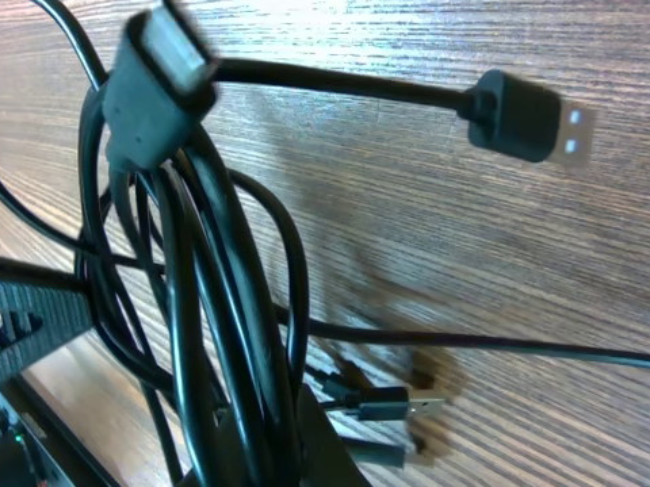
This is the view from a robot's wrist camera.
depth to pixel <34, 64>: 30.2 cm
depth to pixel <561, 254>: 13.5 cm
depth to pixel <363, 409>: 16.9 cm
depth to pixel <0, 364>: 12.2 cm
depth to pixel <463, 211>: 14.8 cm
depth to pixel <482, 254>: 14.7 cm
